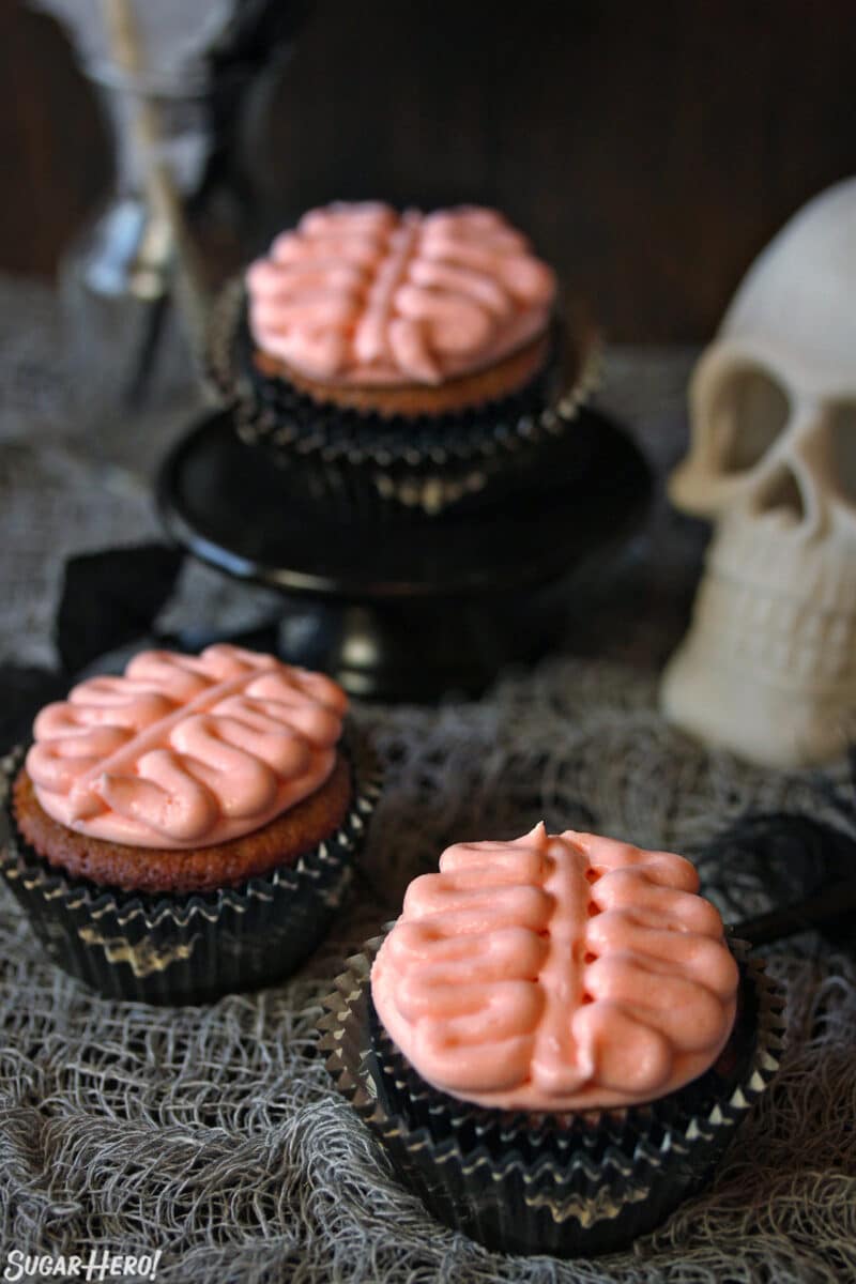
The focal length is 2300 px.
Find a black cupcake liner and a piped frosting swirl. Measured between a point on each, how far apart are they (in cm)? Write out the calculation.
Black cupcake liner: at (548, 1153), depth: about 36.5 cm
Piped frosting swirl: at (555, 974), depth: about 37.0 cm
Gap in the image plane: about 2.8 cm
Depth gap = 37.0 - 36.5 = 0.5 cm
Distance = sqrt(gap in the image plane^2 + depth gap^2) = sqrt(2.8^2 + 0.5^2) = 2.8 cm
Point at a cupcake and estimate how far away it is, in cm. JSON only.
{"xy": [554, 1041], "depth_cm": 36.1}
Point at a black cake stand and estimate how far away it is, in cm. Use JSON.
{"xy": [407, 564], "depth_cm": 49.4}
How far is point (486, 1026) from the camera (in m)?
0.363
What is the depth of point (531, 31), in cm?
65.6
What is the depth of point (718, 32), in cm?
63.8
